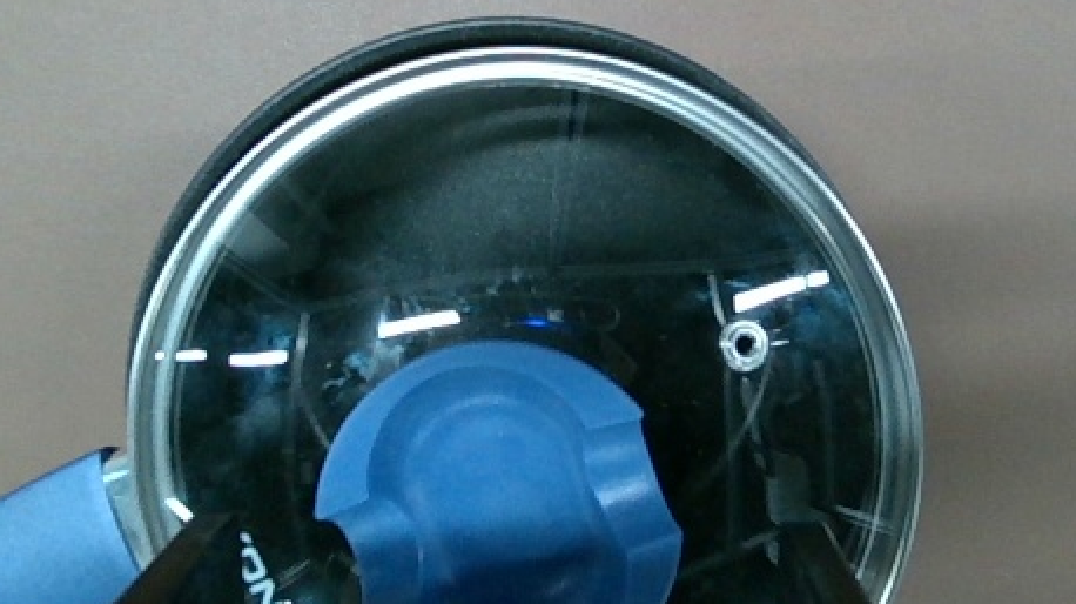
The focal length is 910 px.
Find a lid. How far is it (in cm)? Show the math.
Position in the image: (499, 245)
Edge pixels: (132, 381), (912, 381)
Size in pixels = 912 − 132 = 780 px
Real size ≈ 17.3 cm
Depth = focal length × real size ÷ size in pixels = 910 × 17.3 ÷ 780 = 20.2 cm
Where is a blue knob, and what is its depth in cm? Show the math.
Position in the image: (487, 485)
Edge pixels: (360, 571), (654, 473)
Size in pixels = √((654 − 360)² + (571 − 473)²) = 310 px
Real size ≈ 5.3 cm
Depth = focal length × real size ÷ size in pixels = 910 × 5.3 ÷ 310 = 15.6 cm
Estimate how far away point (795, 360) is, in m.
0.199
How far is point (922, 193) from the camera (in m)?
0.280
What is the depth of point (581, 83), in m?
0.190
